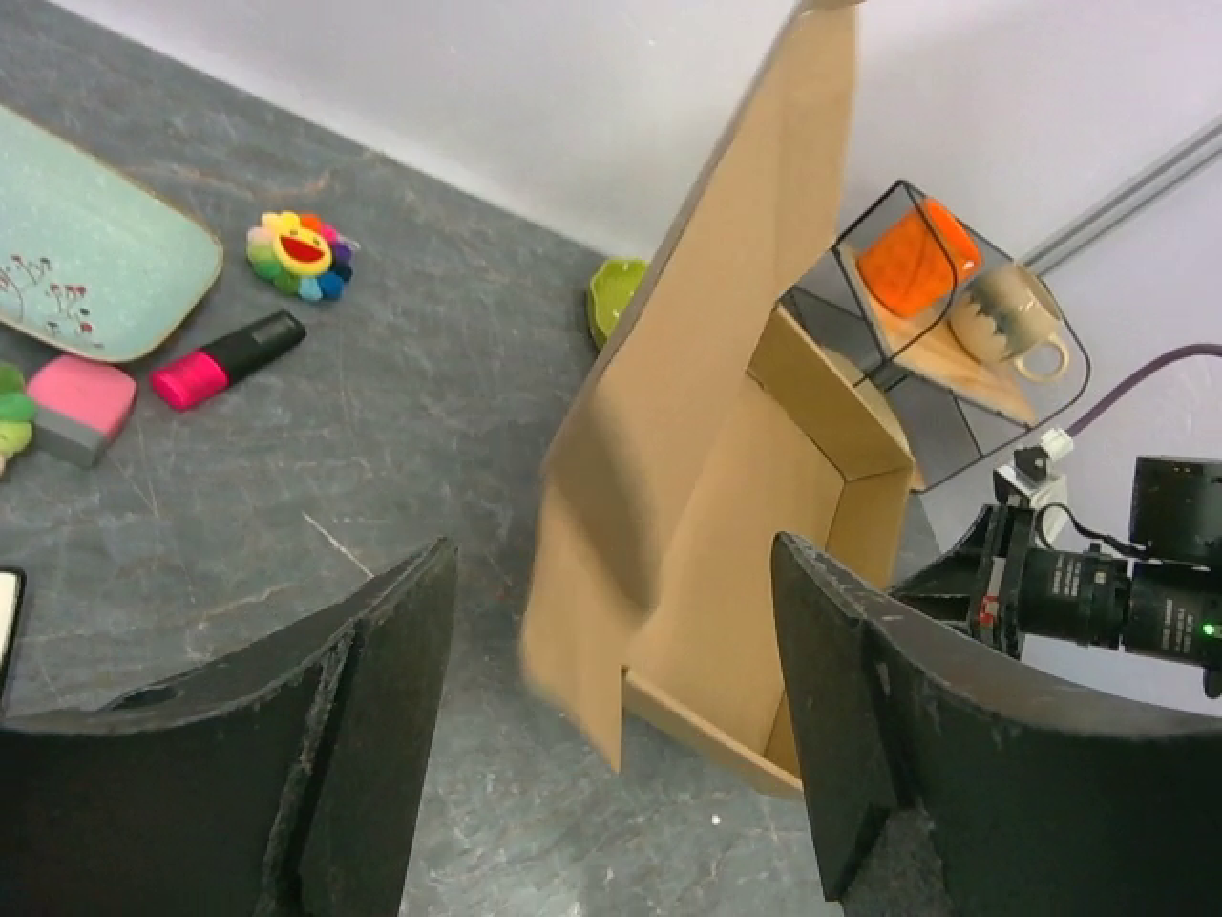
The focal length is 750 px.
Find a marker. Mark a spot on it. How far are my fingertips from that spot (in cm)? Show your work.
Where the fingertips would meet: at (613, 554), depth ≈ 14.9 cm
Marker: at (214, 367), depth ≈ 44.1 cm
Ahead = object depth − fingertip depth = 44.1 − 14.9 = 29.2 cm
Right of the fingertips ≈ -24.0 cm
Down from the fingertips ≈ -7.4 cm
Distance = √(ahead² + right² + down²) = √(29.2² + (-24.0)² + (-7.4)²) = 38.5 cm
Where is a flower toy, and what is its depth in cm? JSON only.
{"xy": [298, 253], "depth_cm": 52.2}
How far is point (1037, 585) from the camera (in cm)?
46.1
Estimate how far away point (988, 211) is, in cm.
86.0
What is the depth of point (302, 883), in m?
0.079
